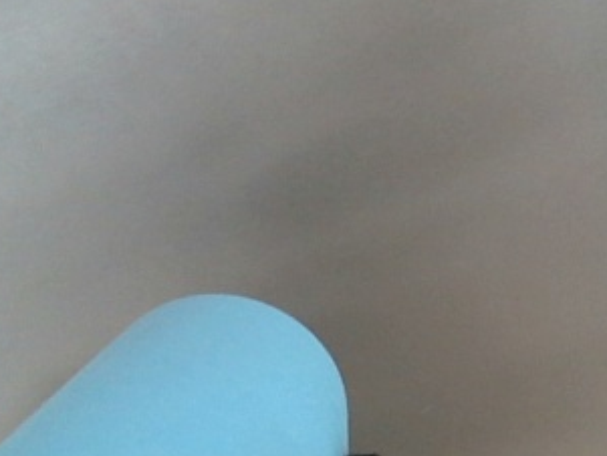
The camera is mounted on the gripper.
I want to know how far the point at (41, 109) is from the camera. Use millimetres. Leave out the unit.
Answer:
400
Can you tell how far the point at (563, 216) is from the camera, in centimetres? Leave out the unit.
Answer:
36.1
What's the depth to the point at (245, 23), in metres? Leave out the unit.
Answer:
0.355
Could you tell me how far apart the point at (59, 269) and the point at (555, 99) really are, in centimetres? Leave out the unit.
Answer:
27.6
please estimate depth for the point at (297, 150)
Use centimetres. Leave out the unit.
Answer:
37.7
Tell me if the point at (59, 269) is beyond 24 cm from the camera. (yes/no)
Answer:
Yes
